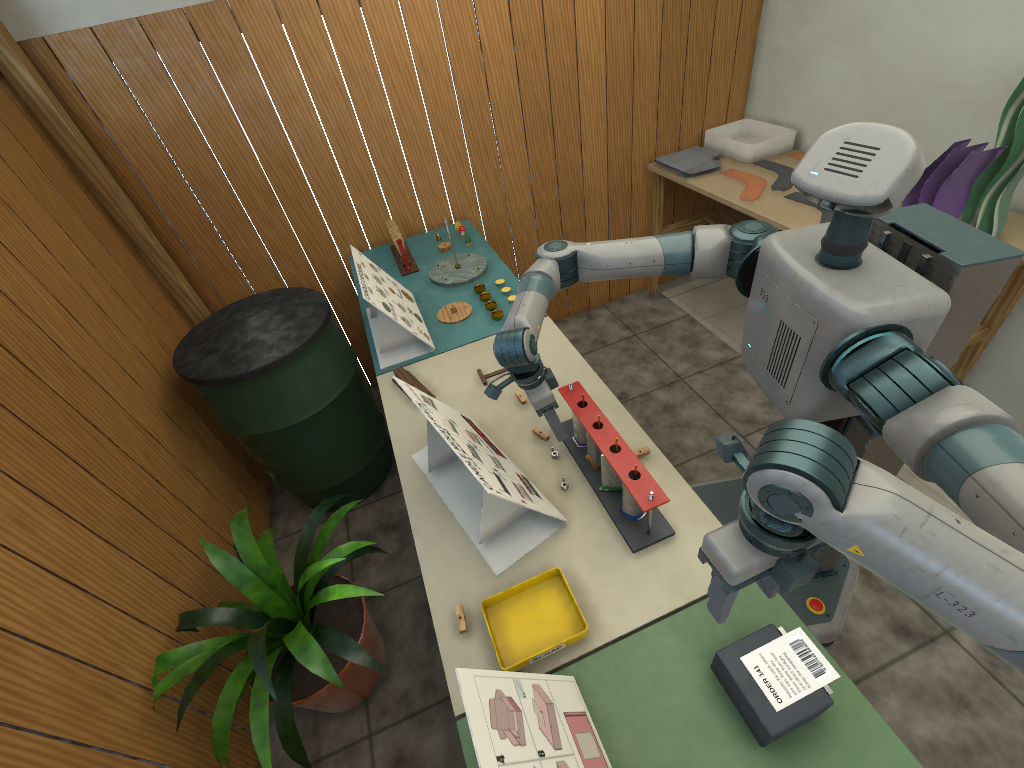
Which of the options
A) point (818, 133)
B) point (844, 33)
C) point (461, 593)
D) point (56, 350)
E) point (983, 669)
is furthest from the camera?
point (818, 133)

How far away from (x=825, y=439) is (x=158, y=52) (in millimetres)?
2295

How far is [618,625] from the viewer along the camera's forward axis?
33.50 inches

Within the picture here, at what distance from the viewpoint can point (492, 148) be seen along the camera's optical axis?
220.4cm

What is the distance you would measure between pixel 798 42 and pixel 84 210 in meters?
3.061

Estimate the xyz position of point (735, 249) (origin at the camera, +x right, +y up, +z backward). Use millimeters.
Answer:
(483, 291, -995)

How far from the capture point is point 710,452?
2.065m

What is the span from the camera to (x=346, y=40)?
1778mm

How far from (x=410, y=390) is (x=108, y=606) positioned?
93.8 centimetres

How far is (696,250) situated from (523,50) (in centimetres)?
157.1

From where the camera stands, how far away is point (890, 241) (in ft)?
2.688

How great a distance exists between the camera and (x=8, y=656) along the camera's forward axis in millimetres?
882

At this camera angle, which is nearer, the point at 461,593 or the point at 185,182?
the point at 461,593

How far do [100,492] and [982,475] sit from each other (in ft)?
5.915

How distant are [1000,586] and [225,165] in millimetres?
2404

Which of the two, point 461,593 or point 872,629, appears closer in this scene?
point 461,593

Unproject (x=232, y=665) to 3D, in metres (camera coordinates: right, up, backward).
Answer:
(-0.923, -0.930, -1.521)

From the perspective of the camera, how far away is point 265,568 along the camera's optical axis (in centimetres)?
135.1

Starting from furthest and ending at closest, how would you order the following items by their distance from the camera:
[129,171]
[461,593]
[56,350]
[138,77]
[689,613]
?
1. [129,171]
2. [138,77]
3. [56,350]
4. [461,593]
5. [689,613]

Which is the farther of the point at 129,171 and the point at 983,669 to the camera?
the point at 129,171

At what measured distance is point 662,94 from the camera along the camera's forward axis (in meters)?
2.335

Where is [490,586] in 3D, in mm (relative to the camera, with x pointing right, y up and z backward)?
(-44, -414, -942)

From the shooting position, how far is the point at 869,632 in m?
1.475
